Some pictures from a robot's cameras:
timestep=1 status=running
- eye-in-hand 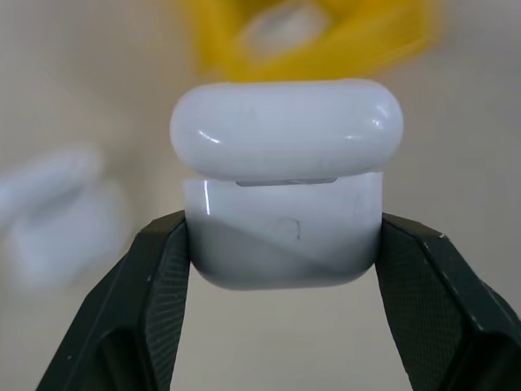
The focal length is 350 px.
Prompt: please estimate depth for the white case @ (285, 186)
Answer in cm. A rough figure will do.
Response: ~8cm

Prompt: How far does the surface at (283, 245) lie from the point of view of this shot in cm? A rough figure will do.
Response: ~8cm

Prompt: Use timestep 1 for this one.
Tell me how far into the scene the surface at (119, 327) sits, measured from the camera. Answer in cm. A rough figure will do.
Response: ~6cm

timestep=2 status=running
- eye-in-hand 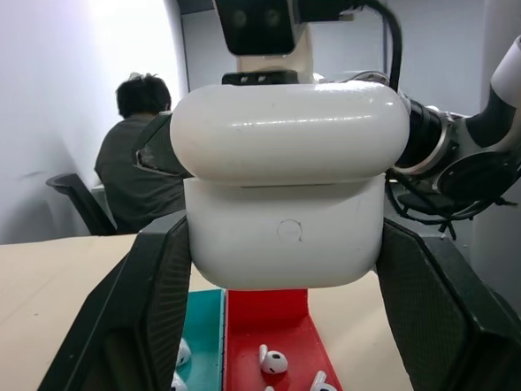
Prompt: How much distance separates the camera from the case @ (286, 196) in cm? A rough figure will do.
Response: ~8cm

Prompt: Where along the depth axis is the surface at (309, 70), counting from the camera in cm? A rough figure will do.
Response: ~19cm

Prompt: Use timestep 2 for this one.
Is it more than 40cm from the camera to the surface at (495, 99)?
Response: no

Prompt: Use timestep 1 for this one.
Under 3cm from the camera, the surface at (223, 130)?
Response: no

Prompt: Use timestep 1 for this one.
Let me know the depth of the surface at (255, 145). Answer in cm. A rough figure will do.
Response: ~8cm

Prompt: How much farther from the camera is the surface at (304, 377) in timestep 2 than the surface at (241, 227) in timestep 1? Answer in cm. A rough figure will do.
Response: 19cm

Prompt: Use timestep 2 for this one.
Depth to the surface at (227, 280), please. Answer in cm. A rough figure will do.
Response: ~9cm

